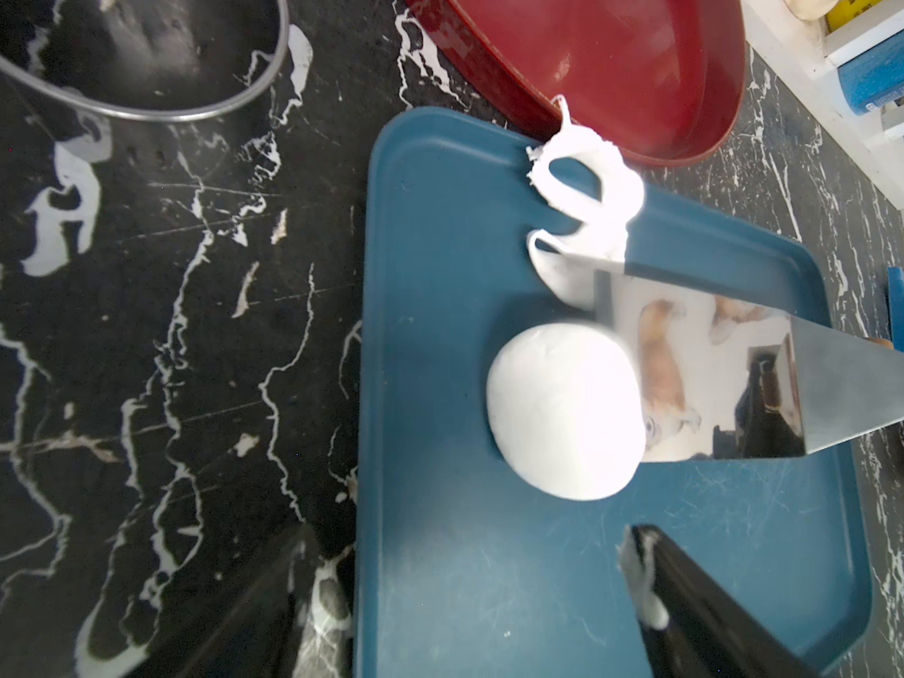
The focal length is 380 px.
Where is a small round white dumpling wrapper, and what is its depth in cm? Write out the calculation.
Position in the image: (563, 391)
Edges: (489, 423), (640, 402)
Span in the image = √((640 − 489)² + (423 − 402)²) = 152 px
Real span ≈ 6.1 cm
Distance = focal length × real span / span in the image = 380 × 6.1 / 152 = 15.2 cm
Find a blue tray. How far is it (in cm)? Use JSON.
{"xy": [492, 591], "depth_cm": 14.6}
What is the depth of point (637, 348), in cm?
17.5
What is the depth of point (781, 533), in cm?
24.6
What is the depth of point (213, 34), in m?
0.131
